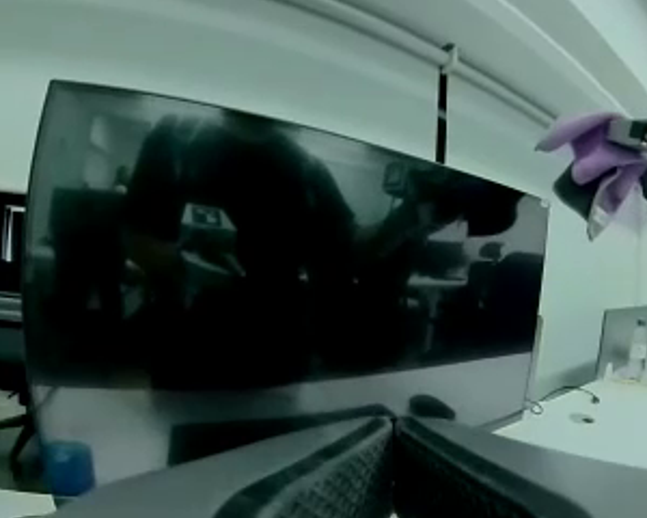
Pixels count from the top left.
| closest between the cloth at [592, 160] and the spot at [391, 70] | the cloth at [592, 160] |
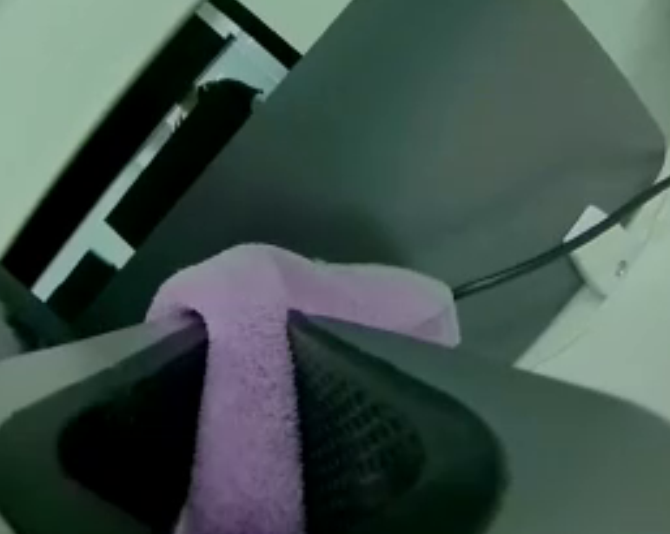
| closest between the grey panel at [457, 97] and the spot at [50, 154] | the grey panel at [457, 97] |
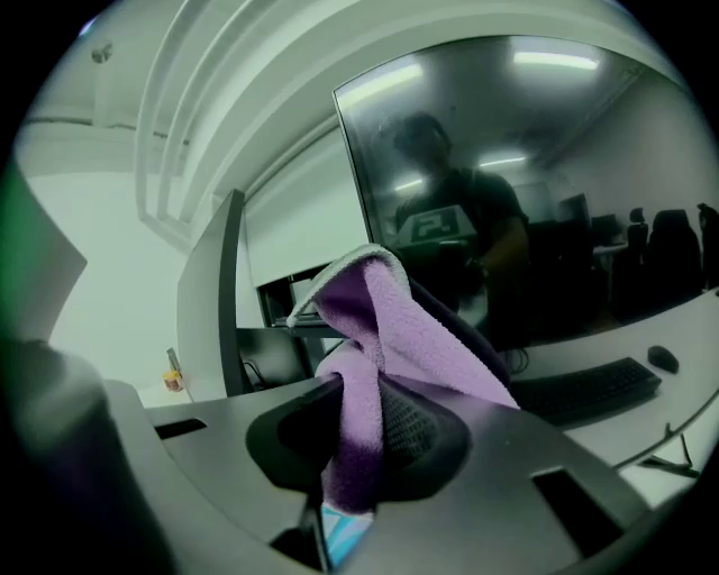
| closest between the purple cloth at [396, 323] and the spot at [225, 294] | the purple cloth at [396, 323] |
